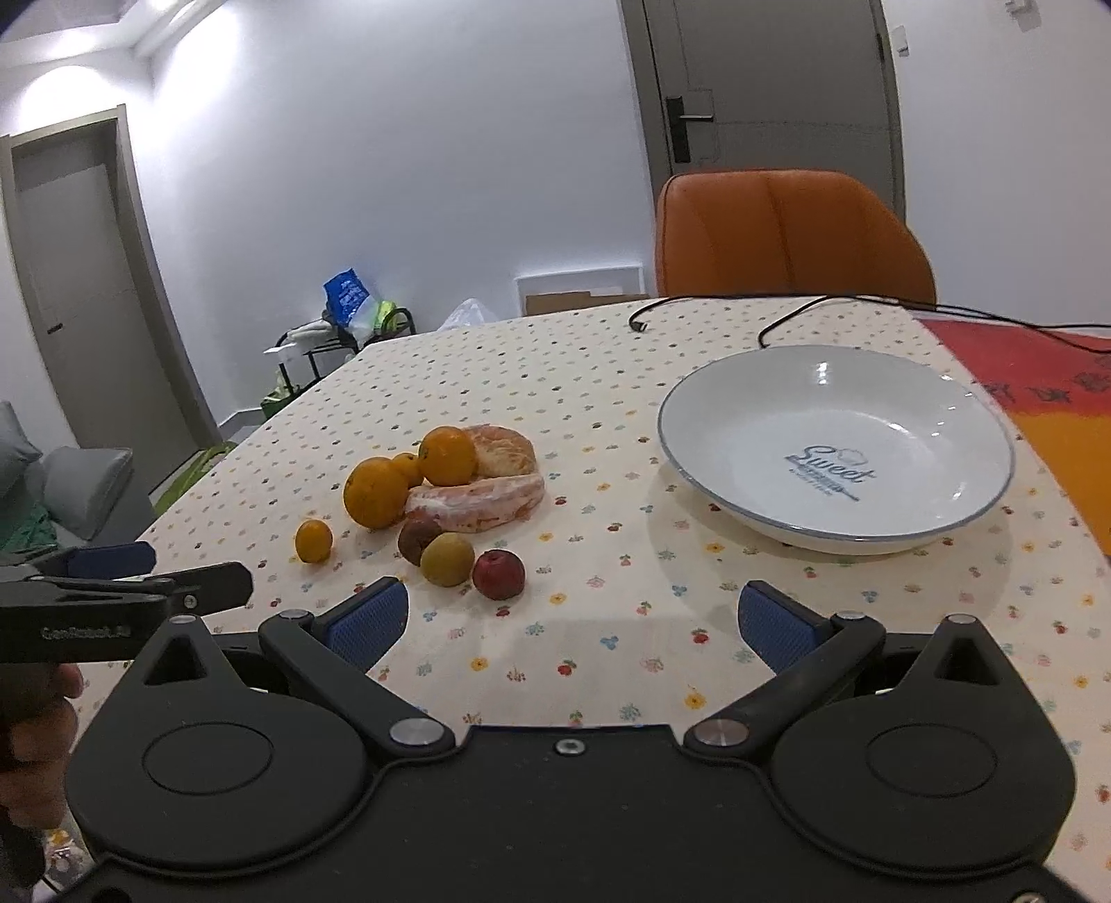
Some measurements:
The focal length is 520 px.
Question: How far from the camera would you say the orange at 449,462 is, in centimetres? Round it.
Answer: Approximately 32 cm.

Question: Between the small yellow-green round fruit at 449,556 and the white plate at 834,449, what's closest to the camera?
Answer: The small yellow-green round fruit is in front.

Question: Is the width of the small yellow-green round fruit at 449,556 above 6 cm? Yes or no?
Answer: no

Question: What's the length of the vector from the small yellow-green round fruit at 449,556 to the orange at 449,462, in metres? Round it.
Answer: I get 0.09 m.

